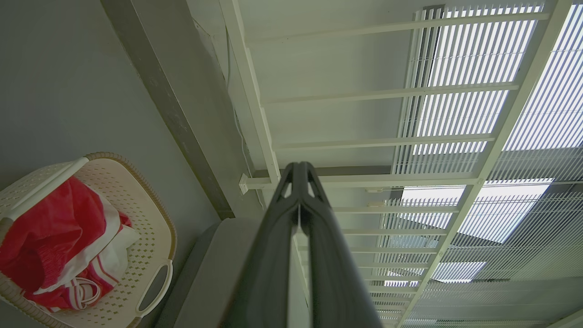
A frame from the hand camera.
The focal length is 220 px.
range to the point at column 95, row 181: 42 centimeters.
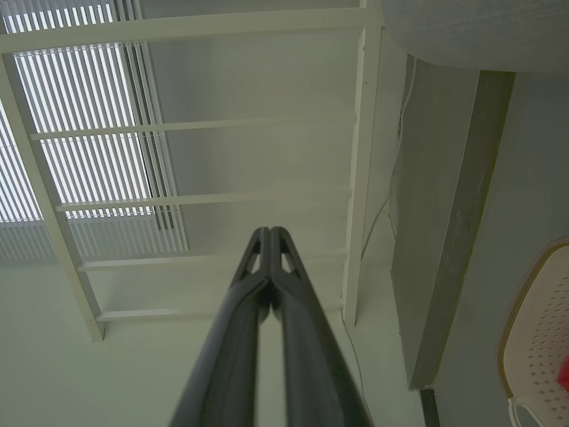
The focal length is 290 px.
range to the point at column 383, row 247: 106 centimeters.
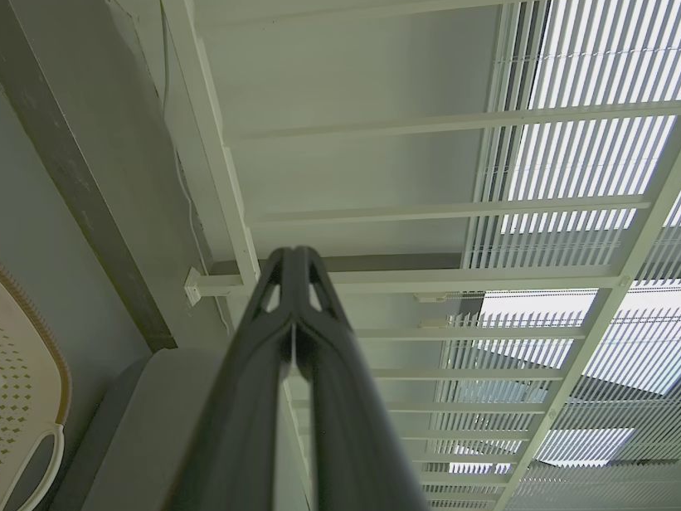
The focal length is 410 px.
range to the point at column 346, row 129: 74 centimeters.
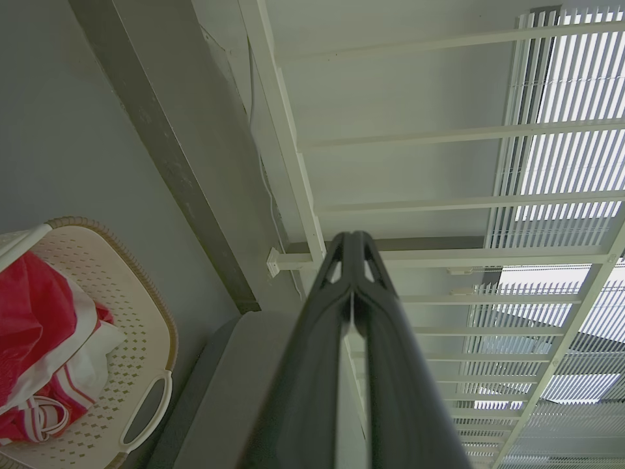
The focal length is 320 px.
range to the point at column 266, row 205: 107 centimeters.
